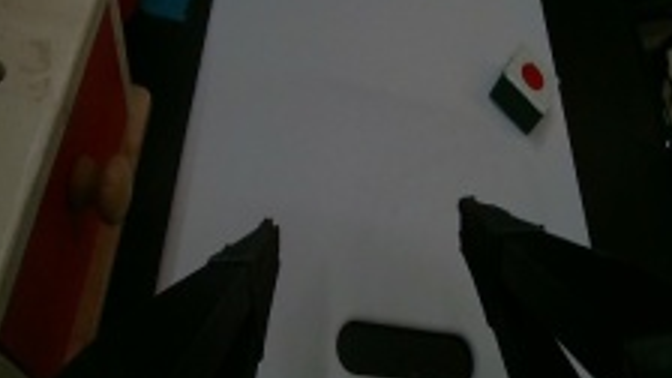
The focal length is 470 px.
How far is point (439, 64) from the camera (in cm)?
37.0
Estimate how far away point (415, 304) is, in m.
0.284
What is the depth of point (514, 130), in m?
0.363
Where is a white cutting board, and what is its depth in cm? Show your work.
Location: (346, 103)
Edge pixels: (194, 112), (577, 189)
Apparent size = sqrt((577 - 194)^2 + (189 - 112)^2) = 391 px
Physical size ≈ 27.9 cm
Distance from the camera = focal length * physical size / apparent size = 470 * 27.9 / 391 = 33.5 cm
